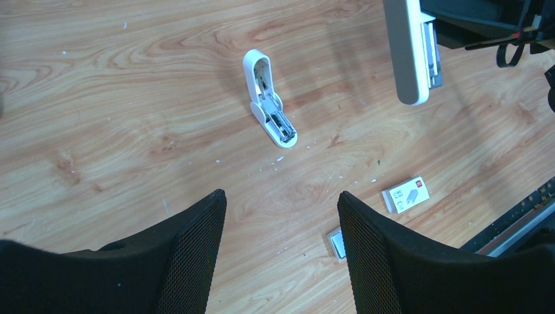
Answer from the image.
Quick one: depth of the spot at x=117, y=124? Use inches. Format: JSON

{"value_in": 11.1}

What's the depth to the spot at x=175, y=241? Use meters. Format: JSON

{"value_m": 0.081}

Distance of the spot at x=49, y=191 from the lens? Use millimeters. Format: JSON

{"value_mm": 256}

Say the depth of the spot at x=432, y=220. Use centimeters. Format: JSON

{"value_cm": 37.5}

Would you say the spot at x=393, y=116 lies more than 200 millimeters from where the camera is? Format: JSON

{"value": true}

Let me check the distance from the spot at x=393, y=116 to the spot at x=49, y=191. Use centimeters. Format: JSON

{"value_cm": 39.5}

